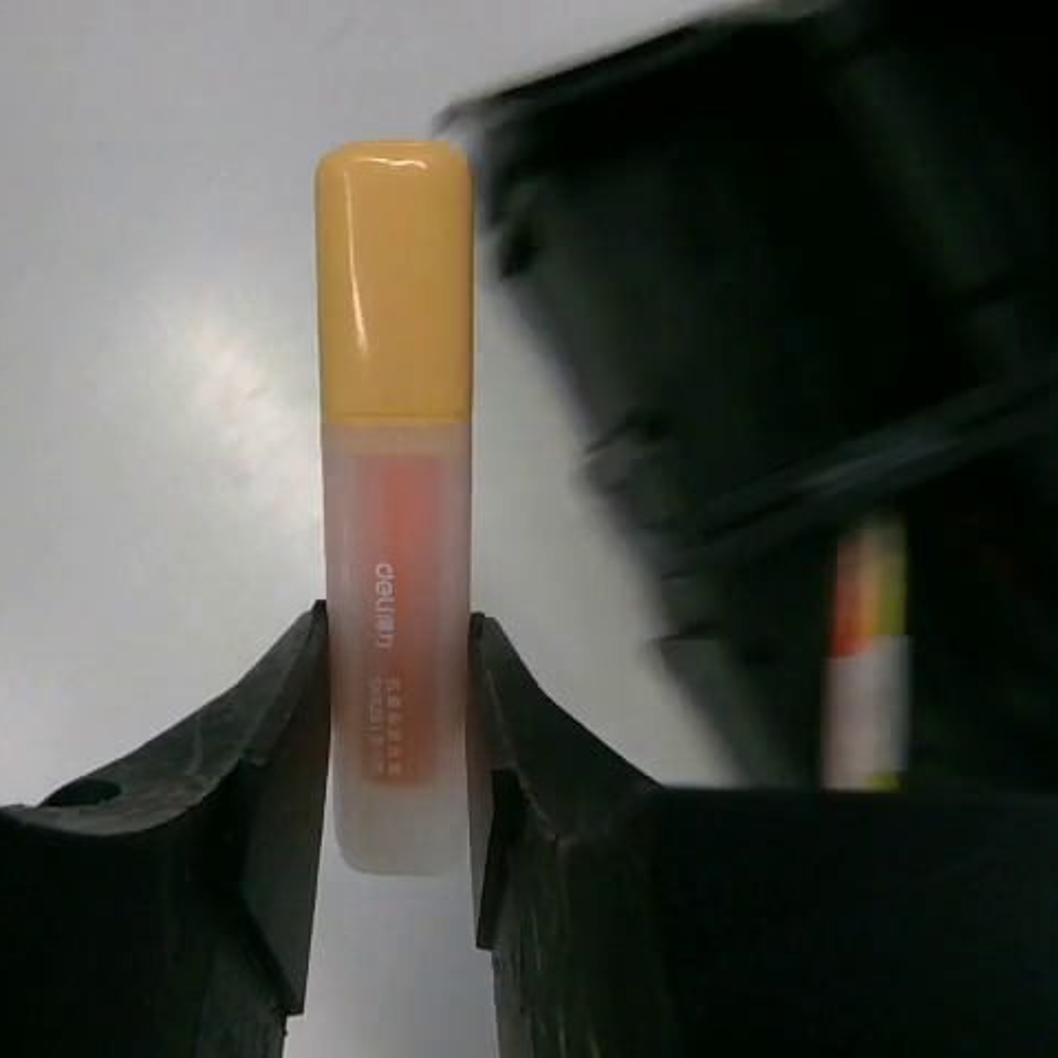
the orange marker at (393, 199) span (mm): 121
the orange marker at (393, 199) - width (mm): 24
